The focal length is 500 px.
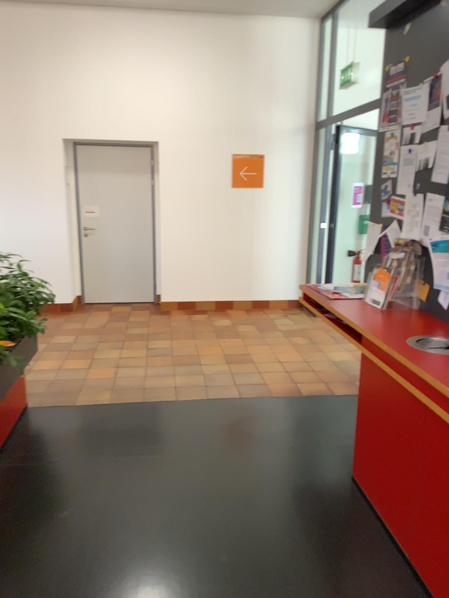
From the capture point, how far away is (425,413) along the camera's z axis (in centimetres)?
195

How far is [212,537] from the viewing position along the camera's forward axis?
2283mm

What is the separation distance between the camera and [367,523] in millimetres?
2396

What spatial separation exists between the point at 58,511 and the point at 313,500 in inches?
50.5

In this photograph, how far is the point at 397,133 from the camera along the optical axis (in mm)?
3113

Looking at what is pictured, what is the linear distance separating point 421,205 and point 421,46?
2.98 ft

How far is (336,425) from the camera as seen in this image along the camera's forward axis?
3.36 metres

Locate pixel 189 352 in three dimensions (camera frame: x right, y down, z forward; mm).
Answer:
(-328, 580, 4762)

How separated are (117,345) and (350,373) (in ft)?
7.36

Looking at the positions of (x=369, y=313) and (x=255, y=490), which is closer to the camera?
(x=255, y=490)

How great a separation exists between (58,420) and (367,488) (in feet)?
6.65

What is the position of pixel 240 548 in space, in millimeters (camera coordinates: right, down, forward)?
(78, 1149, 2219)

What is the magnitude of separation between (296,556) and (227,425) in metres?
1.23

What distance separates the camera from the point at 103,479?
8.90ft

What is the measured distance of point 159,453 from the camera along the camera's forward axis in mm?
2982

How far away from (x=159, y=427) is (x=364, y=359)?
4.82 feet

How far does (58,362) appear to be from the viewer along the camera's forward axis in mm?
4391

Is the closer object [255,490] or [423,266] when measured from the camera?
[255,490]

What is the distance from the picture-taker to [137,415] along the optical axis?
136 inches

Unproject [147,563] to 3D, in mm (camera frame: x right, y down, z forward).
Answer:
(-328, 1164, 2131)
